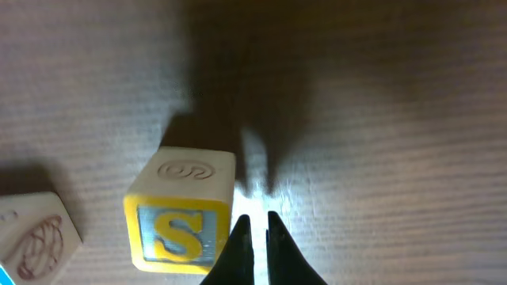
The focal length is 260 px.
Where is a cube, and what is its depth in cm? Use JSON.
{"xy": [178, 197], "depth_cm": 7.5}
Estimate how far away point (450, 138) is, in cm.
9.6
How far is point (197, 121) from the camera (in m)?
0.093
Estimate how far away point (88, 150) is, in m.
0.097
